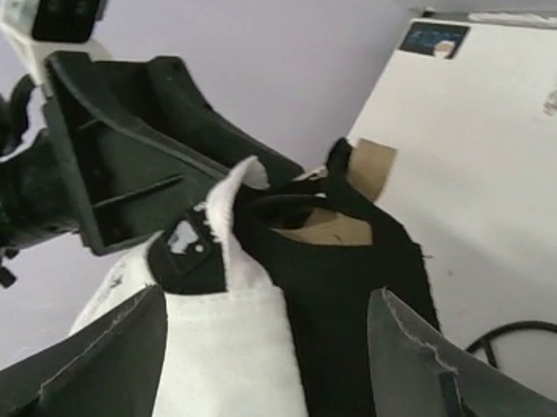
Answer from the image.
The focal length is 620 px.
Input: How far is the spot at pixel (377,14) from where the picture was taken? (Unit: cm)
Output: roughly 71.0 cm
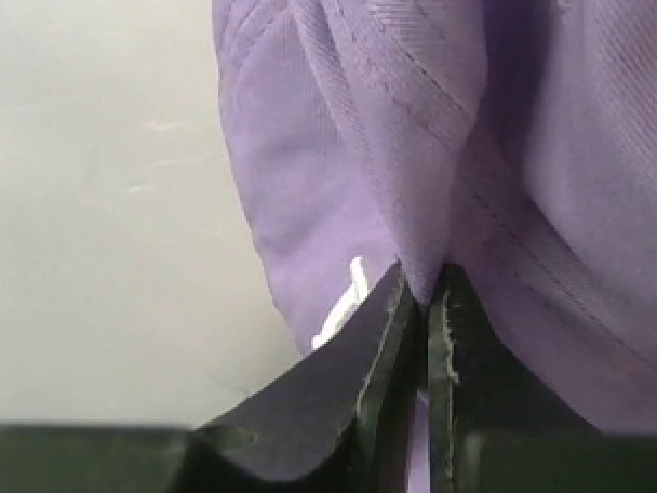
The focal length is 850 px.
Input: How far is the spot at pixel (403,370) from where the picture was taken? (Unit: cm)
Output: roughly 9.5 cm
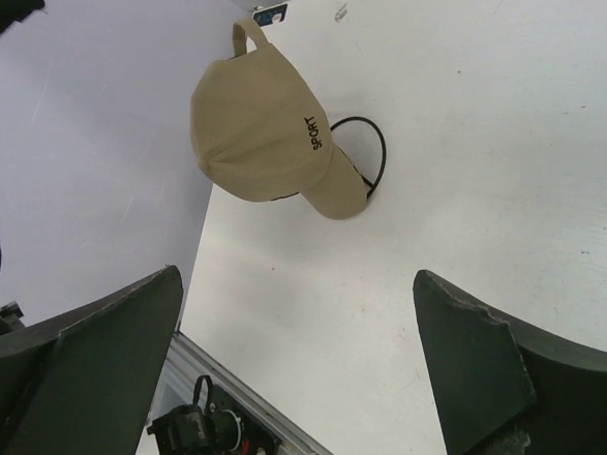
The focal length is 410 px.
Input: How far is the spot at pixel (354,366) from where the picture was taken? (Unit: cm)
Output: roughly 55.0 cm
